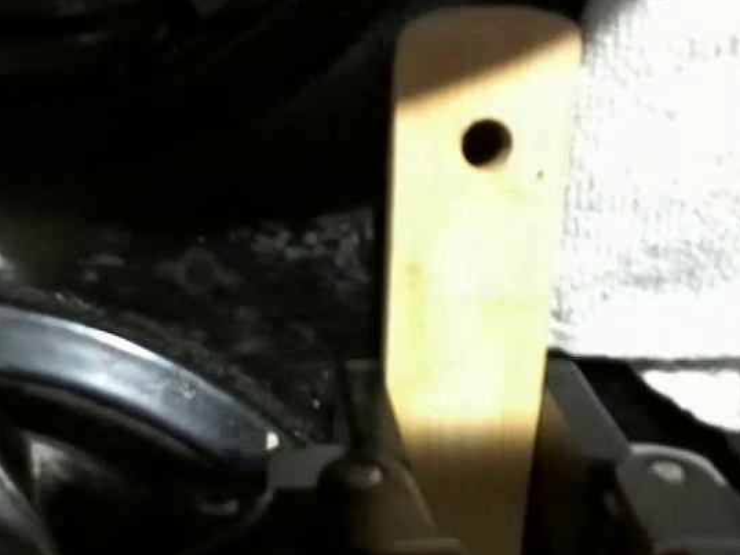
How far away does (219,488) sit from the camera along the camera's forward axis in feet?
0.39

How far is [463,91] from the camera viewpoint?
0.14 m

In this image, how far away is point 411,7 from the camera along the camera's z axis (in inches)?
7.56

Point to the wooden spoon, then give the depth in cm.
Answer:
(478, 277), 15.2 cm

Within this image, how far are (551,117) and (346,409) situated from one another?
0.05 meters

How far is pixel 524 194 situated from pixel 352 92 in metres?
0.06

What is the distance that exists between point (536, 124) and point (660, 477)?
0.167 feet

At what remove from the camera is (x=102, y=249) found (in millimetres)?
197

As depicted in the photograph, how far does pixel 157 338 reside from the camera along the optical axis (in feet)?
0.66

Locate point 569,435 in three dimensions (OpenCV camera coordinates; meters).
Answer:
(0.028, 0.023, 0.146)

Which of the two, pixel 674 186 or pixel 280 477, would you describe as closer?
pixel 280 477

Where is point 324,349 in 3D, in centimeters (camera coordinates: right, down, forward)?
(-0.9, 1.4, 20.1)

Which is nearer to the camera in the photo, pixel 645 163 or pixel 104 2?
pixel 645 163

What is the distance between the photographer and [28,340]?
0.20 meters

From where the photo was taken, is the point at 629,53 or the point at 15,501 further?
the point at 15,501

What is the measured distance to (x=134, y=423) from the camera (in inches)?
7.78

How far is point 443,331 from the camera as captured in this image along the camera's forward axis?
15.3 cm

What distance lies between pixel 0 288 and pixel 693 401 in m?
0.14
